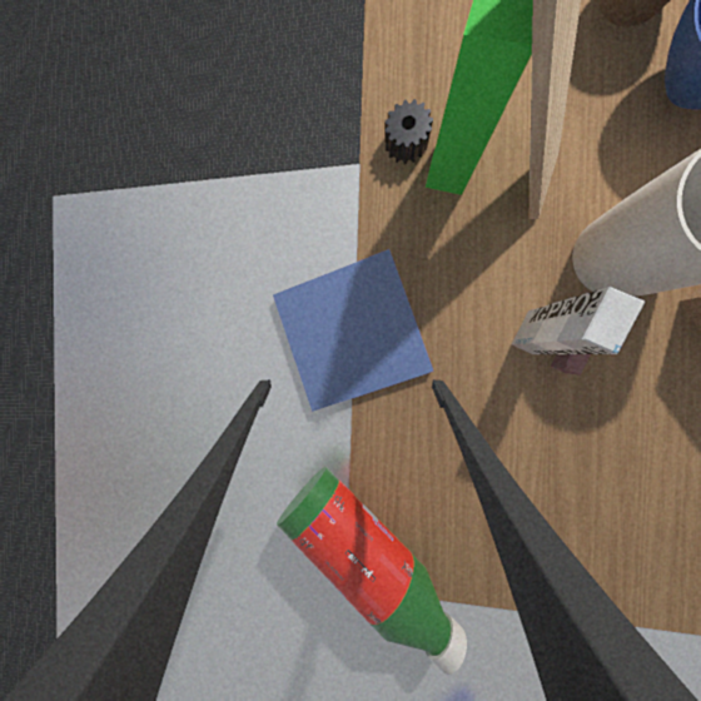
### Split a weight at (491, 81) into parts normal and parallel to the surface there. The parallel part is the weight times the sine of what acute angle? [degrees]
90°

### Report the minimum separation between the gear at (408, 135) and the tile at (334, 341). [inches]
3.0 inches

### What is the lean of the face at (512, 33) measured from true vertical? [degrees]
90°

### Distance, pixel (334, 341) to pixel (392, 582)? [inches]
7.0 inches

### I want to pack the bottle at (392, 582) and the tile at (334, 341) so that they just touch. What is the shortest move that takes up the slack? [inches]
1.8 inches

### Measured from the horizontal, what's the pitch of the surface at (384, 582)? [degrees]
27°

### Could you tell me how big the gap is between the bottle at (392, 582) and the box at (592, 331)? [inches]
6.9 inches

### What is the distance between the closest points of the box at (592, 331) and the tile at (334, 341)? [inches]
2.6 inches

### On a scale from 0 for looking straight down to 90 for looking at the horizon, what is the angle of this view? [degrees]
7°

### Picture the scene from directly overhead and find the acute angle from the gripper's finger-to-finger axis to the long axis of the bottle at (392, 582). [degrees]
43°

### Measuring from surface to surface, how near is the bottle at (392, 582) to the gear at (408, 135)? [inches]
10.4 inches

